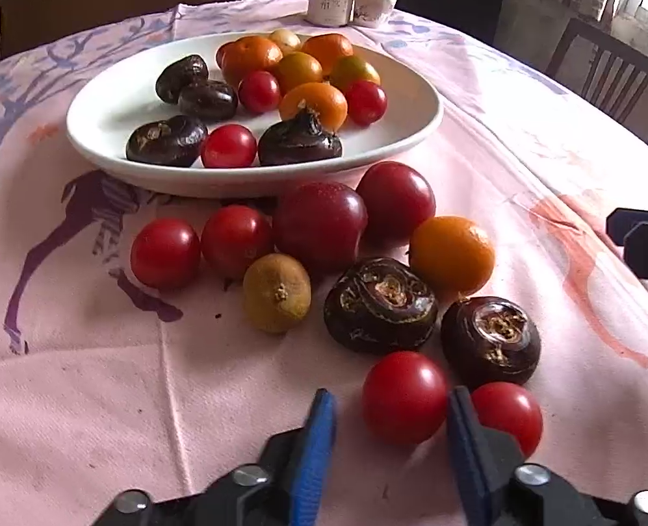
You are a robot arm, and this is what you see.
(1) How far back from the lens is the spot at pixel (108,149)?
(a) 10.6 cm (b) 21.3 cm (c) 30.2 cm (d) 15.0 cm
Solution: (b) 21.3 cm
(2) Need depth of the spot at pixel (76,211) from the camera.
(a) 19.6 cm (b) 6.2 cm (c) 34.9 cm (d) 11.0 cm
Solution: (a) 19.6 cm
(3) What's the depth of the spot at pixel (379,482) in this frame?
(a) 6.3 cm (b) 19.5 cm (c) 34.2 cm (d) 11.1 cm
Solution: (d) 11.1 cm
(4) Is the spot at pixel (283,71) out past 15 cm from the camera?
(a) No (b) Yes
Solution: (b) Yes
